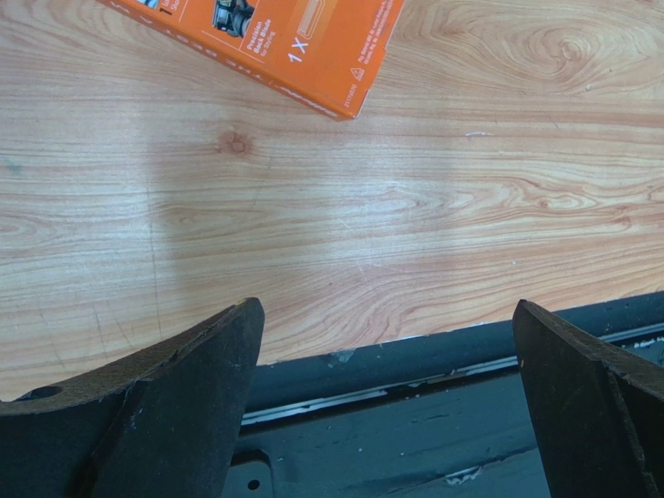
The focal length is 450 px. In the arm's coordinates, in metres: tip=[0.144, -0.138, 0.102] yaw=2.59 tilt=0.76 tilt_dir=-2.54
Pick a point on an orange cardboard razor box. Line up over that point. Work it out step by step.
Orange cardboard razor box: pixel (305, 45)
Where the gripper would land: (323, 254)
Offset right in the picture ≈ -0.013 m
Offset up in the picture ≈ 0.097 m
Picture right, in the arm's axes = (cos(yaw), sin(yaw)) = (cos(2.59), sin(2.59)) = (-0.852, 0.524)
Picture up, in the arm's axes = (-sin(yaw), cos(yaw)) = (-0.524, -0.852)
Move = offset right × picture right + offset up × picture up = -0.013 × (-0.852, 0.524) + 0.097 × (-0.524, -0.852) = (-0.040, -0.089) m
New position = tip + move = (0.144, -0.138) + (-0.040, -0.089) = (0.104, -0.227) m
Length of the move = √((-0.040)² + (-0.089)²) = 0.098 m
Lined up to begin with (within 0.02 m)? 0.098 ≥ 0.02, so no
